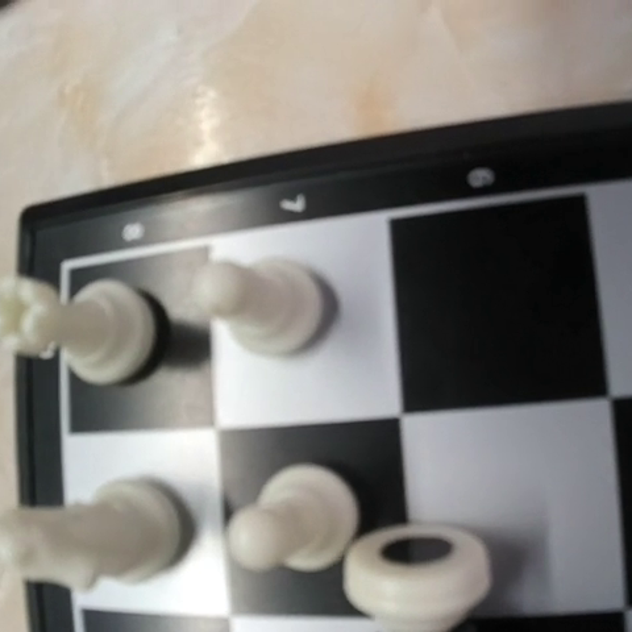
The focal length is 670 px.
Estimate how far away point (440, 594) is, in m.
0.081
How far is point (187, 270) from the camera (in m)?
0.114
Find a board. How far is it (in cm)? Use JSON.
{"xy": [573, 362], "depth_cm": 9.8}
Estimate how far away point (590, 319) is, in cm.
9.8
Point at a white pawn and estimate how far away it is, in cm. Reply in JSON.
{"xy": [302, 526], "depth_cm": 8.9}
